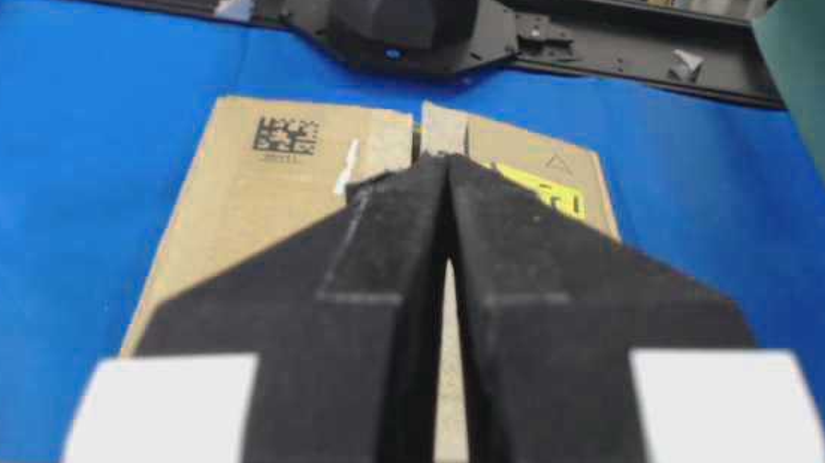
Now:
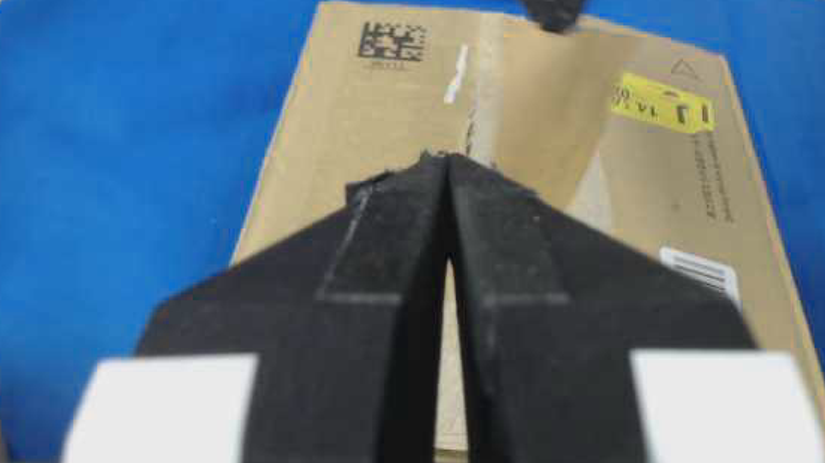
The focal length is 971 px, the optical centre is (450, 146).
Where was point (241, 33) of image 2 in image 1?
[140, 126]
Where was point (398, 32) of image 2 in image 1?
[292, 126]
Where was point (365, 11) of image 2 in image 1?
[261, 106]
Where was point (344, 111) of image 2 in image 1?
[237, 201]
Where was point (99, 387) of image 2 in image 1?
on the gripper
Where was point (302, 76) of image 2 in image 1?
[198, 168]
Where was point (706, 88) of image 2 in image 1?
[577, 182]
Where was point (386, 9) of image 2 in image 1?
[281, 105]
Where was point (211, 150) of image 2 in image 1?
[106, 239]
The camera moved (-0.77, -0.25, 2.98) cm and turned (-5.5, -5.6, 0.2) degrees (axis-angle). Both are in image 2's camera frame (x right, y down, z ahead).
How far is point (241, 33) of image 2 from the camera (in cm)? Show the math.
Match in image 1: (140, 126)
Lens distortion: small
Corrected for the turn = (140, 126) rotated by (5.5, 5.6, -0.2) degrees = (240, 35)
Shift in y = 35 - 33 = 2 px, too small to triangulate
Estimated depth ≈ 65.3 cm
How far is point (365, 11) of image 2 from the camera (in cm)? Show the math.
Match in image 1: (261, 106)
Lens distortion: small
Corrected for the turn = (261, 106) rotated by (5.5, 5.6, -0.2) degrees = (357, 14)
Shift in x = 357 - 365 = -8 px, too small to triangulate
Estimated depth ≈ 48.6 cm
